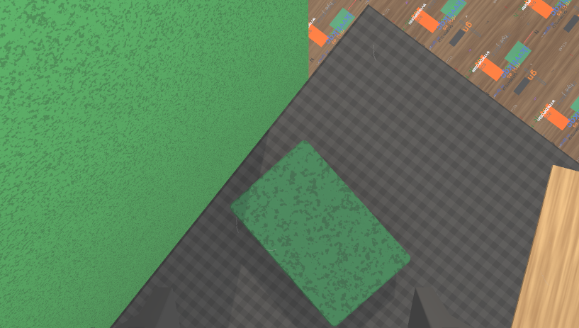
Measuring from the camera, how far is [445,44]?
962 millimetres

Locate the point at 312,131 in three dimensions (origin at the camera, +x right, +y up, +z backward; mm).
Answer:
(17, 24, -278)

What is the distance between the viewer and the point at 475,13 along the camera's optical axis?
0.960m

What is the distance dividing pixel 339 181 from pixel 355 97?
0.231 feet

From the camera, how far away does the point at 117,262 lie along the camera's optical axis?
440mm

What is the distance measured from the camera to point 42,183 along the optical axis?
20.6 centimetres

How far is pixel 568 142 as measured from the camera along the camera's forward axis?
3.078ft

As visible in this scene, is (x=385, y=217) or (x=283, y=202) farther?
(x=385, y=217)

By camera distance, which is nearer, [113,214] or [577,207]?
[577,207]

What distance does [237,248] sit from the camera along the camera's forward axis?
278 mm

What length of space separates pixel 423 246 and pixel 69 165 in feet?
0.774

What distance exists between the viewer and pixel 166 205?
451mm

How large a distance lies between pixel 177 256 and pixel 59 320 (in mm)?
222

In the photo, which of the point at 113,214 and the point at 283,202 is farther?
the point at 113,214

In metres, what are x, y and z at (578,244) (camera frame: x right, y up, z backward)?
(0.203, -0.057, -0.265)

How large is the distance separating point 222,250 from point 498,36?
0.972 metres

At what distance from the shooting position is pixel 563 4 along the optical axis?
3.117ft

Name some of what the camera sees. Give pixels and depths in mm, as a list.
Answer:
- sponge (319,233): 244 mm
